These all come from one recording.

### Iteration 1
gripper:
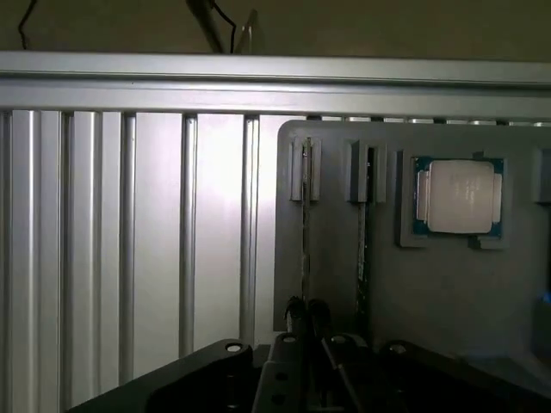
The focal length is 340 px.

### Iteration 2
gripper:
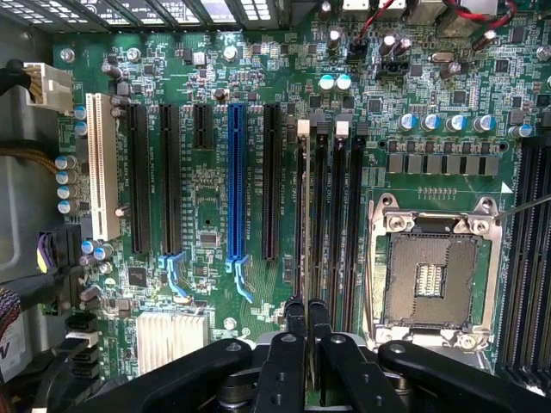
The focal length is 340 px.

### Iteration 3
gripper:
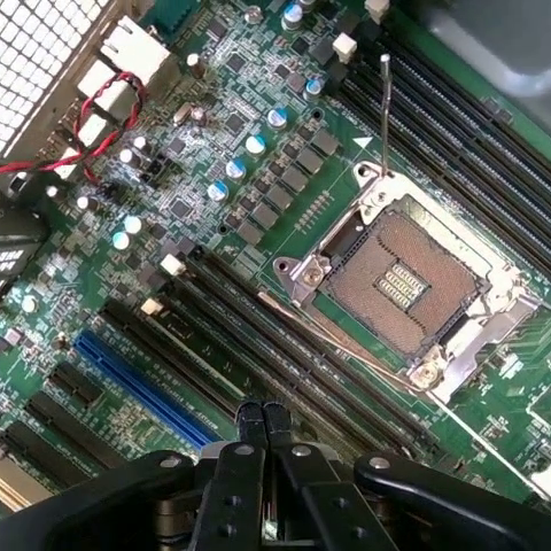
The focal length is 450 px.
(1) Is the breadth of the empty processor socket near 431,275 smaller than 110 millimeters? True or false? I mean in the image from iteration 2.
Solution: True
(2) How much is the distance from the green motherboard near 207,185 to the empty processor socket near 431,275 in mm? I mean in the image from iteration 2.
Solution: Approx. 145 millimeters
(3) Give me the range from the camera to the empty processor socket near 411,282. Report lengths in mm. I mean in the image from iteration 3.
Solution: Approx. 206 millimeters
